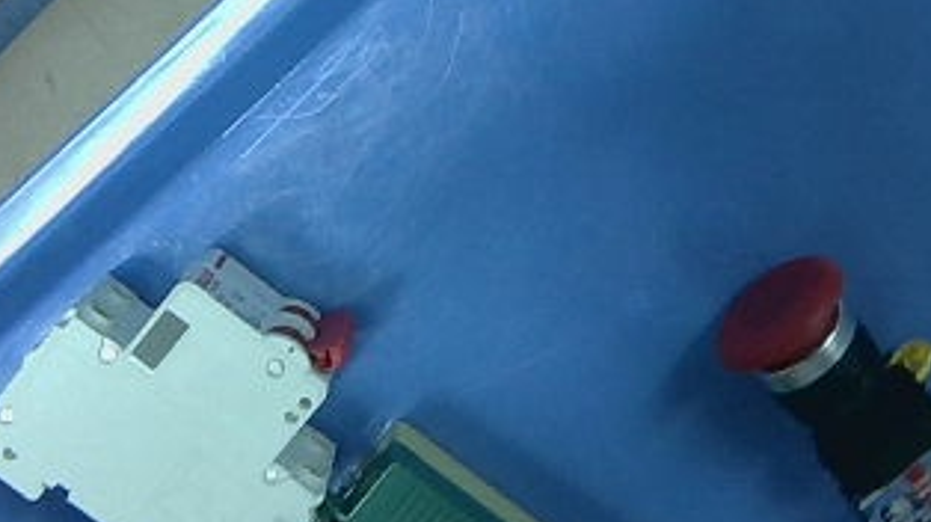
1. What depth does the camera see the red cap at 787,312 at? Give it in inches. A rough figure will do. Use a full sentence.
The estimated depth of the red cap at 787,312 from the camera is 14 in.
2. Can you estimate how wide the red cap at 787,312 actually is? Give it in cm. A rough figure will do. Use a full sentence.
The true width of the red cap at 787,312 is 4 cm.
